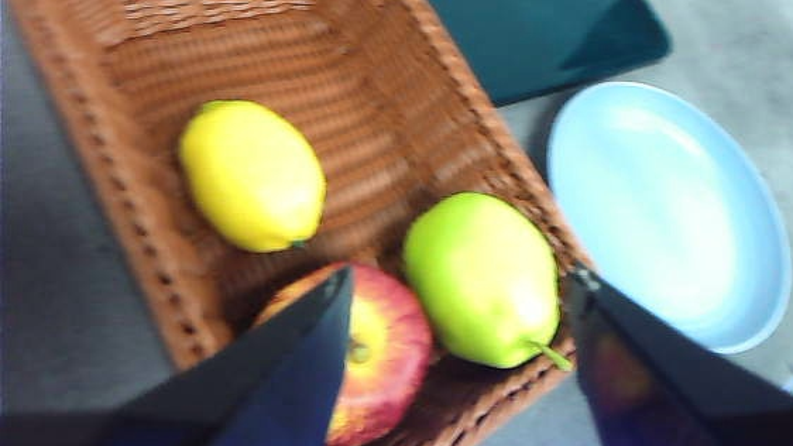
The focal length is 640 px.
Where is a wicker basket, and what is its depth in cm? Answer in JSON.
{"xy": [284, 7], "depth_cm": 39.6}
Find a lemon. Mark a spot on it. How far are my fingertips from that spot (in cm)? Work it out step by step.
Where the fingertips would meet: pixel (461, 287), depth ≈ 13.3 cm
Lemon: pixel (251, 167), depth ≈ 27.9 cm
Ahead = object depth − fingertip depth = 27.9 − 13.3 = 14.6 cm
Right of the fingertips ≈ -9.1 cm
Down from the fingertips ≈ -2.3 cm
Total distance = √(ahead² + right² + down²) = √(14.6² + (-9.1)² + (-2.3)²) = 17.4 cm
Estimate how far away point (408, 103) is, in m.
0.381
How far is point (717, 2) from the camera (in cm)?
64.1
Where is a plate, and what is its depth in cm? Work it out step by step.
Location: (672, 212)
Edges: (592, 87), (756, 343)
Span in pixels = √((756 − 592)² + (343 − 87)²) = 304 px
Actual span ≈ 20.6 cm
Depth = focal length × actual span / span in pixels = 640 × 20.6 / 304 = 43.4 cm
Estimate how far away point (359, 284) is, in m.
0.255
